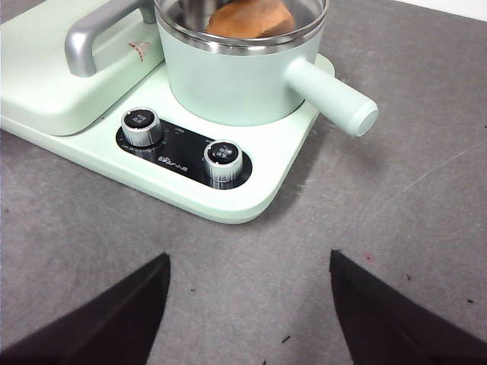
Q1. Along the direction of approach, how far does the chrome handle at pixel (85, 30) lie ahead of the tips? No need to be exact. Write numbers in words.
A1. nine inches

Q2. How far forward of the tool tip is the pot at pixel (232, 81), along the tool axis? No need to be exact. Write numbers in words.
A2. eight inches

Q3. Which direction, left or right, aligns the end effector with the lid at pixel (55, 102)?
A3. left

Q4. Measured only along the gripper's pointing direction, how far away from the fingertips is the lid at pixel (55, 102)? No need to be exact. Write numbers in words.
A4. eight inches

Q5. Please check if the fingers are aligned to the pot at pixel (232, 81) within 0.8 inches. Write 1 for yes and 0 for no.
A5. 0

Q6. How big is the sideways gap from the hand to the chrome handle at pixel (85, 30), and which way? No need to be exact. Write numbers in words.
A6. left: six inches

